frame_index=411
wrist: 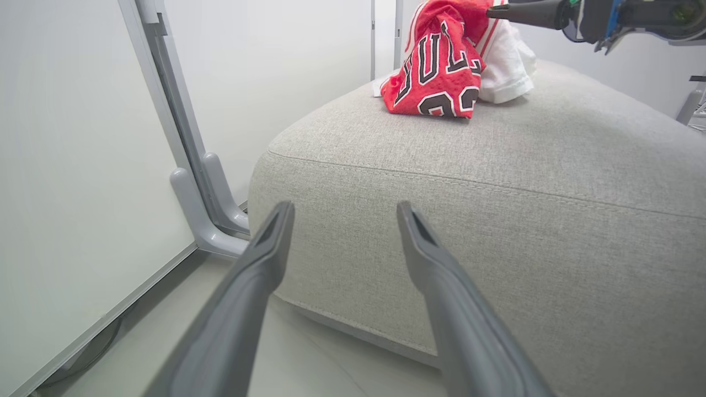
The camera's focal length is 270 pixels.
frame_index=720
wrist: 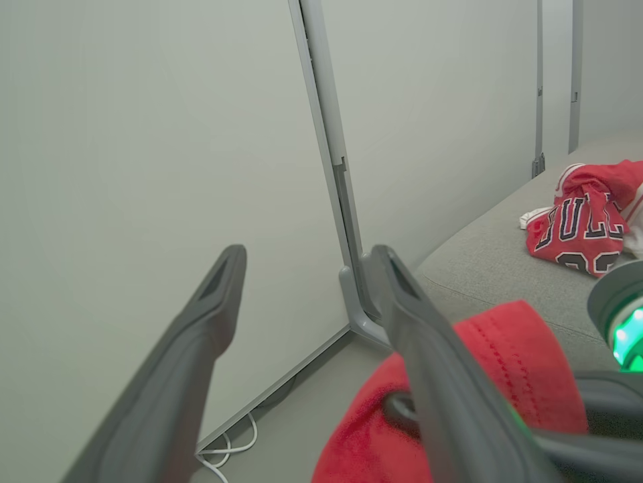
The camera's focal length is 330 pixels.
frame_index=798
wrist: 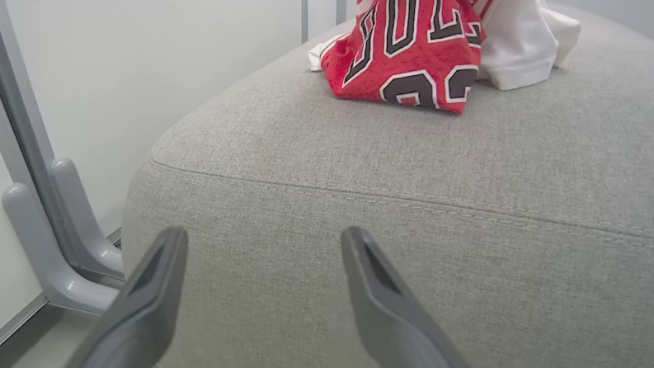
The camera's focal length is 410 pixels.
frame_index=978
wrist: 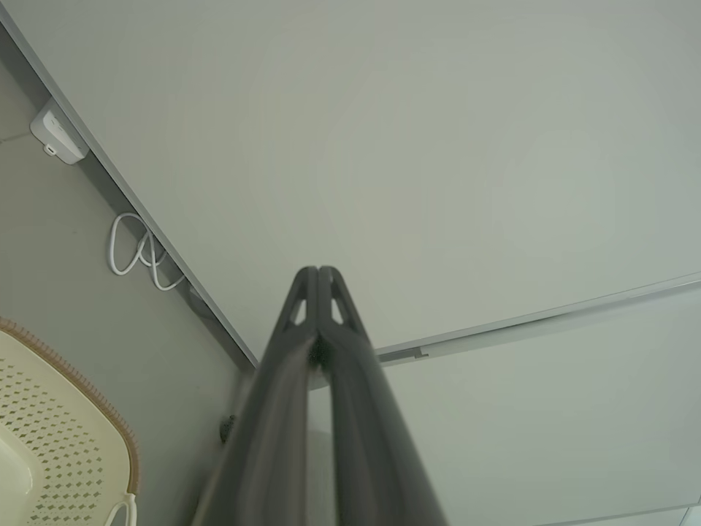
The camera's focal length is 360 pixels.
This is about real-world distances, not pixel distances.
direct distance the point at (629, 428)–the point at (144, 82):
1.53 m.
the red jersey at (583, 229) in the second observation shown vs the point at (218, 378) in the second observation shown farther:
The point at (218, 378) in the second observation shown.
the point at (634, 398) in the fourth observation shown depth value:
1.02 m.
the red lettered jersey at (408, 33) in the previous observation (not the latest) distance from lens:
0.30 m.
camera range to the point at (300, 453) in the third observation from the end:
0.67 m.
